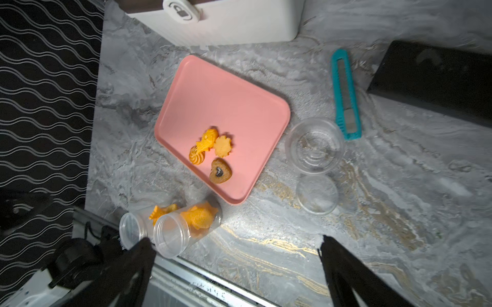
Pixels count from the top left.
Operator: What would it take, sideways and vertically, for the arm to point at the pink tray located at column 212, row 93?
(A) left: 0.06 m / down: 0.02 m
(B) left: 0.06 m / up: 0.02 m
(C) right: 0.06 m / up: 0.02 m
(D) right: 0.06 m / down: 0.02 m
Robot: B
Operator: What would it take, sideways and vertically, for the arm to point at the black box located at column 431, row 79?
(A) left: 0.25 m / down: 0.06 m
(B) right: 0.25 m / down: 0.06 m
(C) right: 0.25 m / up: 0.06 m
(D) left: 0.25 m / up: 0.06 m
Robot: C
Operator: What would it take, sideways and vertically, for the arm to point at the teal box cutter?
(A) left: 0.17 m / up: 0.04 m
(B) right: 0.17 m / up: 0.04 m
(C) left: 0.17 m / down: 0.04 m
(D) right: 0.17 m / down: 0.04 m
Robot: B
